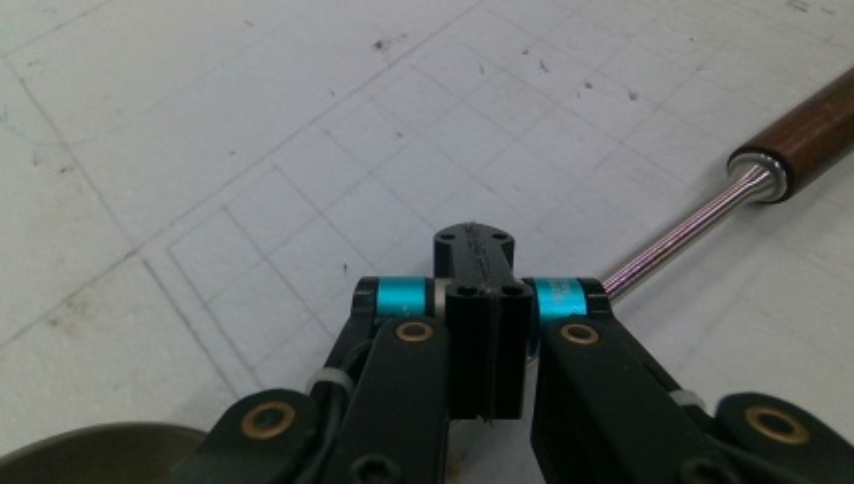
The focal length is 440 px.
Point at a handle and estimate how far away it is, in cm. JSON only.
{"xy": [808, 140], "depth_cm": 11.0}
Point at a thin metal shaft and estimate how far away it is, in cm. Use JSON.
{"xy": [754, 176], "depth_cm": 11.2}
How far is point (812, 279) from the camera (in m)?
0.107
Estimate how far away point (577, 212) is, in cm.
12.1
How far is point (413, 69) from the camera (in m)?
0.153
